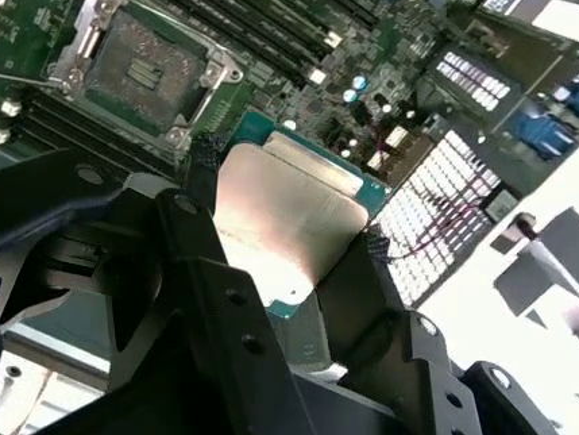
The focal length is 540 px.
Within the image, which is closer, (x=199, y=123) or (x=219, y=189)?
(x=219, y=189)

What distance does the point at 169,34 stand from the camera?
31.4 centimetres

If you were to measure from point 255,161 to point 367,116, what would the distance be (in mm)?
220

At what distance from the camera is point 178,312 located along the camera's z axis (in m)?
0.085

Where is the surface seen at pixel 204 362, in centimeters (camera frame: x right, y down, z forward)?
(-1.2, 2.1, 7.4)

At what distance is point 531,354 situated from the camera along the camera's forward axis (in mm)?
489

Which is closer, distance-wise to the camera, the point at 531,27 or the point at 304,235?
the point at 304,235

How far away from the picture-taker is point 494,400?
107 mm

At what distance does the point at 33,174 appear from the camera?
94mm

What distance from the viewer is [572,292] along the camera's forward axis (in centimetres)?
40.8

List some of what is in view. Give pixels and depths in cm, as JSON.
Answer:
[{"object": "cpu", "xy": [282, 212], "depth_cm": 14.5}]

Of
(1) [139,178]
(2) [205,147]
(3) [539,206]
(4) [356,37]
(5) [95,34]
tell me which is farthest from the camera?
(4) [356,37]

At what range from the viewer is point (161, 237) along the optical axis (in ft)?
0.322

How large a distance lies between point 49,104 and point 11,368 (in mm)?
229

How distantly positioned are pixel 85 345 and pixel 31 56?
7.22 inches

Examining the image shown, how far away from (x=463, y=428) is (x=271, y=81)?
276 millimetres

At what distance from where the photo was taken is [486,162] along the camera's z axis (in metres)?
0.270

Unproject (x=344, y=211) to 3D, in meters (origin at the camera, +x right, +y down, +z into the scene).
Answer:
(0.015, -0.002, 0.146)
